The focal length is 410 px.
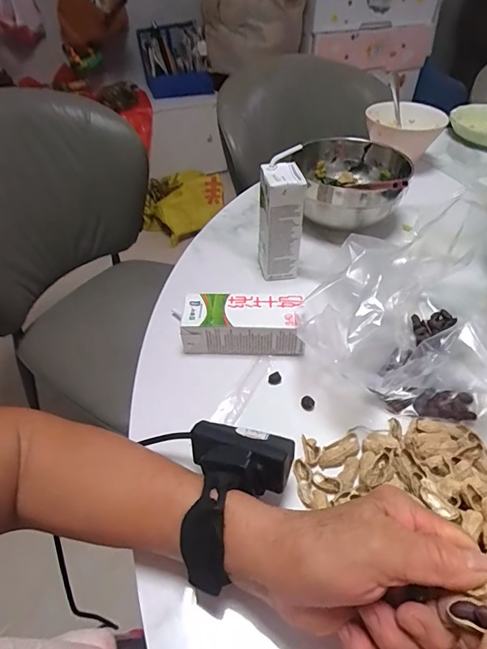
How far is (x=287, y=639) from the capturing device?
25.1 cm

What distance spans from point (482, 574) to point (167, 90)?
2751 millimetres

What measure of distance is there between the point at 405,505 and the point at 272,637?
4.91 inches

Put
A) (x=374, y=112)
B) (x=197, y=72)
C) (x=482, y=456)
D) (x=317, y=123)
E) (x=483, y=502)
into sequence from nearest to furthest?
(x=483, y=502) → (x=482, y=456) → (x=374, y=112) → (x=317, y=123) → (x=197, y=72)

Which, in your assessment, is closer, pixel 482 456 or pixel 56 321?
pixel 482 456

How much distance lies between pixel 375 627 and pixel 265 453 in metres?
0.106

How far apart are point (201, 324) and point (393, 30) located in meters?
2.717

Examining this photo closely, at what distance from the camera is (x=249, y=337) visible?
1.275 feet

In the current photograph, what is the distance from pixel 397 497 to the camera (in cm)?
22.0

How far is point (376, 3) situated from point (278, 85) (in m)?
1.809

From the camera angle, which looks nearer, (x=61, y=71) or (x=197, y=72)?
(x=61, y=71)

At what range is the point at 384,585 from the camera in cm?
19.1

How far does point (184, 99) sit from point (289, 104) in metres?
1.608

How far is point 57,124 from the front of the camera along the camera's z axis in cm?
86.8

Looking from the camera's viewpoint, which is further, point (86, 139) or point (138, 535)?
point (86, 139)

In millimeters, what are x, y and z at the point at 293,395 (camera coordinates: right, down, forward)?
(45, 65, 375)

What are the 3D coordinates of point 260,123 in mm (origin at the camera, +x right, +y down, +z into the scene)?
(38, -465, 951)

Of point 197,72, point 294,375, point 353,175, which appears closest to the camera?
point 294,375

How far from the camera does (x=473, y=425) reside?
1.140 feet

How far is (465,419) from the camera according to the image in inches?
13.71

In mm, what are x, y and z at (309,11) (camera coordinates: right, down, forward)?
(340, -1614, 2120)

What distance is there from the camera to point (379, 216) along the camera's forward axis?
519 millimetres

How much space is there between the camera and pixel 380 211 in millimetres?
512
